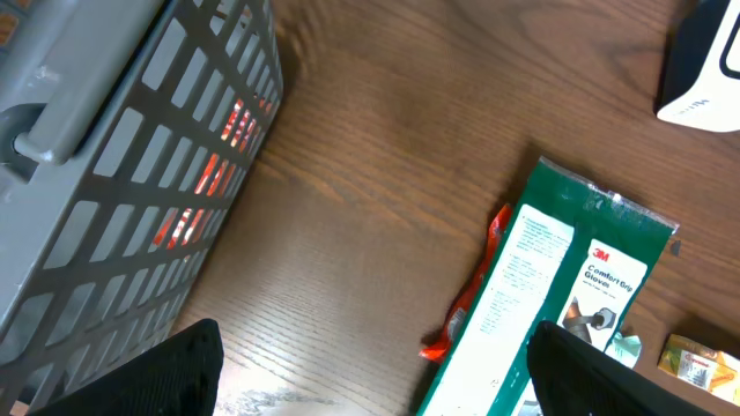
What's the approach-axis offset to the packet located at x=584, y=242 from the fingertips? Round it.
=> 21 cm
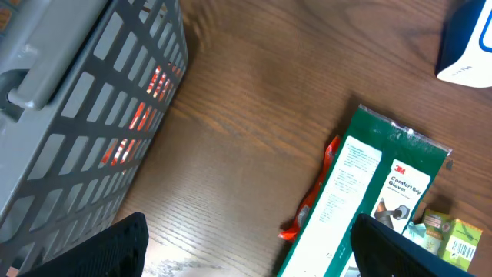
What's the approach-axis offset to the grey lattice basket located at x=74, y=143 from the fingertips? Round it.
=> 6 cm
